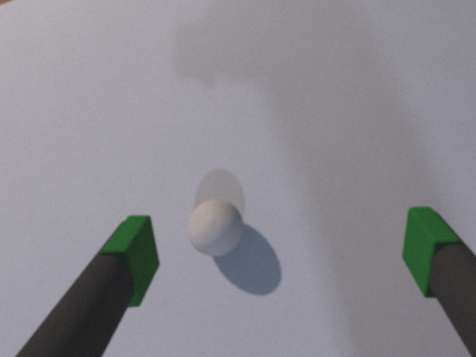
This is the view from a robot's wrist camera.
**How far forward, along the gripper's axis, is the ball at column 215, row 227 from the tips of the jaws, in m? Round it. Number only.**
0.09

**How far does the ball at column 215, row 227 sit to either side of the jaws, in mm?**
45 left

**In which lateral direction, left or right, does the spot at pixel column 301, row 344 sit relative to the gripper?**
right

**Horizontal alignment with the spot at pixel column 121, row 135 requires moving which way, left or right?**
left

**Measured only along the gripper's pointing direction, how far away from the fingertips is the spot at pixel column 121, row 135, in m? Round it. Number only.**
0.19

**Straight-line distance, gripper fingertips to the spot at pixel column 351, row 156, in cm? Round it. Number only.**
19

